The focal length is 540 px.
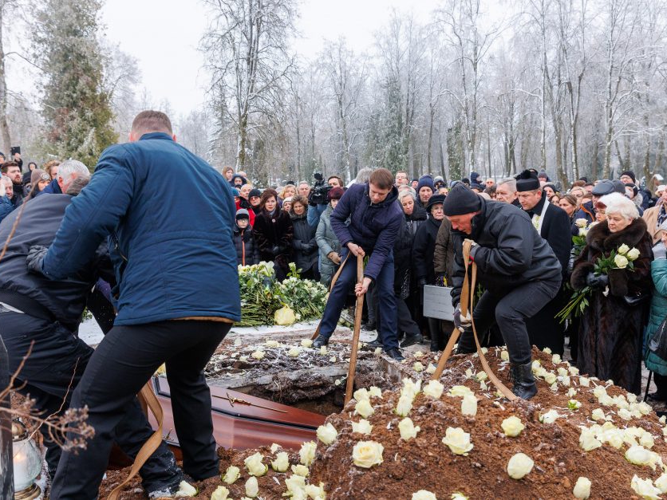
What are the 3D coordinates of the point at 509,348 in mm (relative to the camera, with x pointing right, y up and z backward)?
(1372, -772, -4196)

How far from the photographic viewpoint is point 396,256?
6.89 m

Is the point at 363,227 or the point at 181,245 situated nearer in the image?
the point at 181,245

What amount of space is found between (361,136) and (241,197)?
34.6 m

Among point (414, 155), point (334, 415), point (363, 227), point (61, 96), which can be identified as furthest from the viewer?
point (414, 155)

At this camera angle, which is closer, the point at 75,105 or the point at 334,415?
the point at 334,415

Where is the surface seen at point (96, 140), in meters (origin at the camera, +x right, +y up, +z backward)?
(-7.57, 3.50, -17.07)

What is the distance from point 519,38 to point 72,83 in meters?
23.2

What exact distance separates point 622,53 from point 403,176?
77.0ft

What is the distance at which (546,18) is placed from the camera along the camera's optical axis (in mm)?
26878

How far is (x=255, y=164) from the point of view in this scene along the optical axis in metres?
23.1

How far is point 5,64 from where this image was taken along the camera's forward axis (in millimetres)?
19144

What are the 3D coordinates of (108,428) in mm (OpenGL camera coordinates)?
(-1030, -816, -2440)

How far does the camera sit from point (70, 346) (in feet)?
9.68

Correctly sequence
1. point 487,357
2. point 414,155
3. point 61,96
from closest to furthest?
point 487,357
point 61,96
point 414,155

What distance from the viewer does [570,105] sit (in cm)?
3083

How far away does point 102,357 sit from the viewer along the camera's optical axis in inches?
94.7

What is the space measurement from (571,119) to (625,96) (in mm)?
2635

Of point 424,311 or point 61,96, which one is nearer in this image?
point 424,311

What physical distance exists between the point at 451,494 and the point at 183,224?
5.39 ft

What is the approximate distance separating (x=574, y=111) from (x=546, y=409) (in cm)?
2670

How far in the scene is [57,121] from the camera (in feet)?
55.7

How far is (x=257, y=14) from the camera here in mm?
22128
